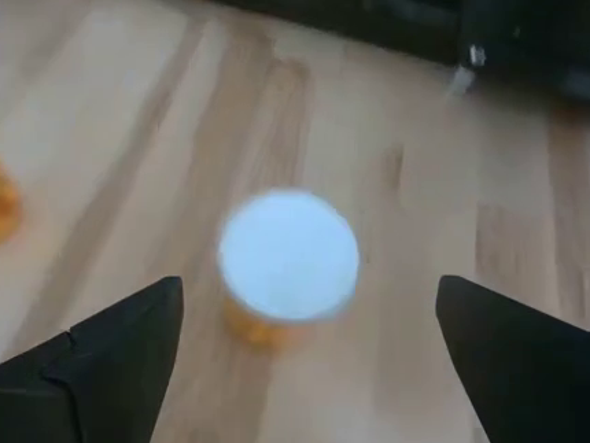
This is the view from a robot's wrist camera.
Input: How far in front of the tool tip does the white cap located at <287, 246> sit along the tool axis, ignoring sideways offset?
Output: 0.031 m
